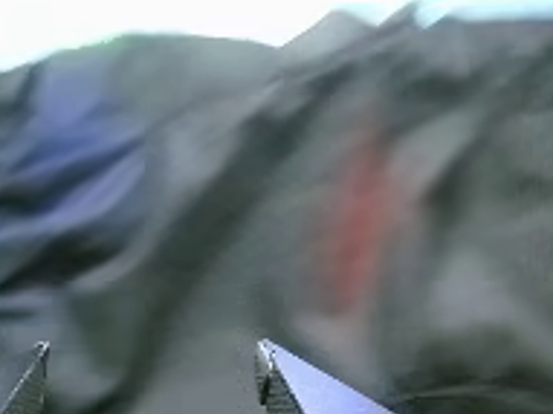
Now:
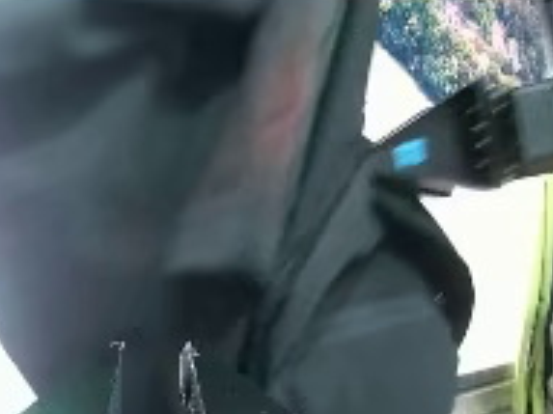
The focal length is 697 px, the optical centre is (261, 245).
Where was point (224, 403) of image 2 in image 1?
on the gripper
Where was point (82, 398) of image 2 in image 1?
on the gripper
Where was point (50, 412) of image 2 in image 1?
on the gripper
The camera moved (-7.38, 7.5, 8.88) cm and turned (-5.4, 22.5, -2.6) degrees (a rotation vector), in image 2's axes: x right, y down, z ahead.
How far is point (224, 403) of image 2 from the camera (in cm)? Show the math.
Match in image 1: it moves with the camera, so can't triangulate
Depth by eye ≈ 12.6 cm
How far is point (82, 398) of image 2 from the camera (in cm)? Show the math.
Match in image 1: it moves with the camera, so can't triangulate
Depth by eye ≈ 12.7 cm
